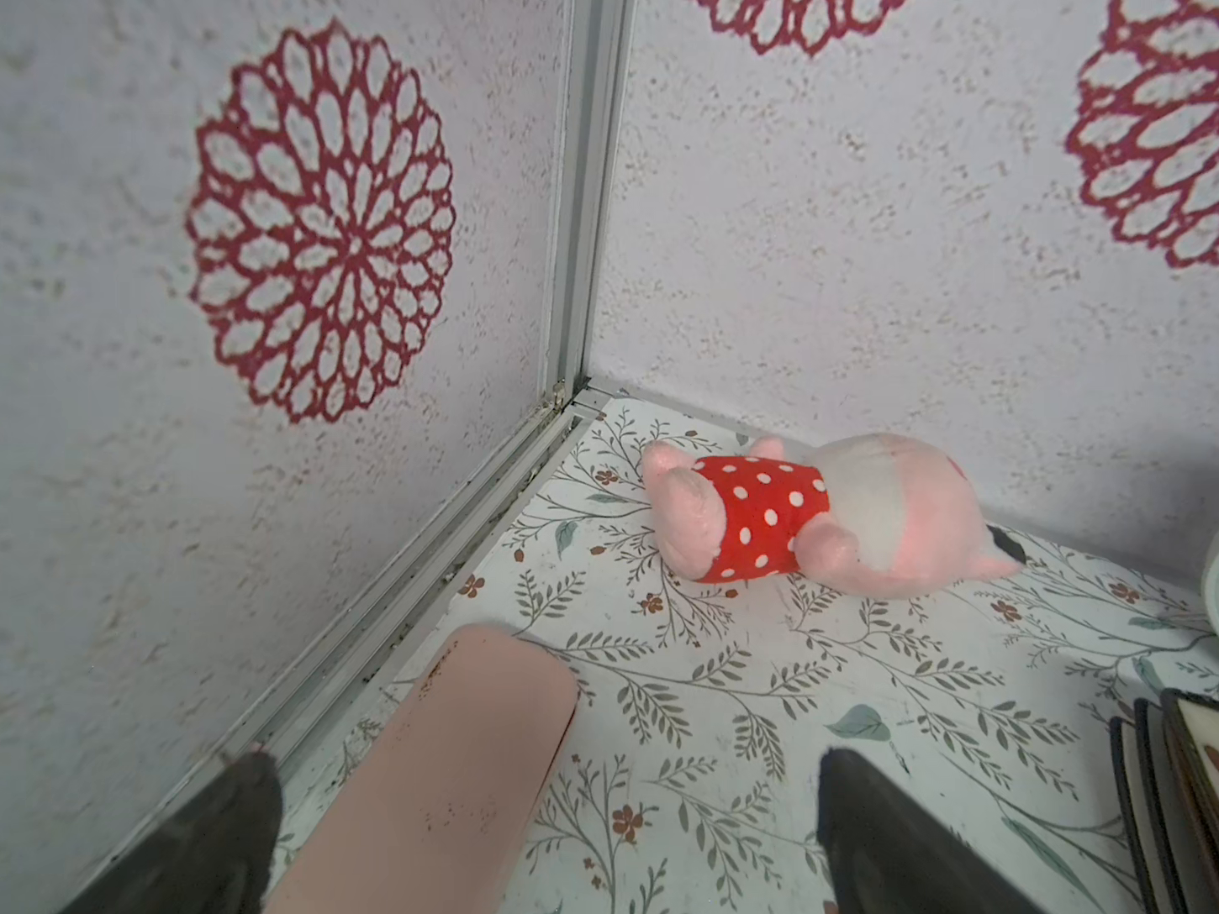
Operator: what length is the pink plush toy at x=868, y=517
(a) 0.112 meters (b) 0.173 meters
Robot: b
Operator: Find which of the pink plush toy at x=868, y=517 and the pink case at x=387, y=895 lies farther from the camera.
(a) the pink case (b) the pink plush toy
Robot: b
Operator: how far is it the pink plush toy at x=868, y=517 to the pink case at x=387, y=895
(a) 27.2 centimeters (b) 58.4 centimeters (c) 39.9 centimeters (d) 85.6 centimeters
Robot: a
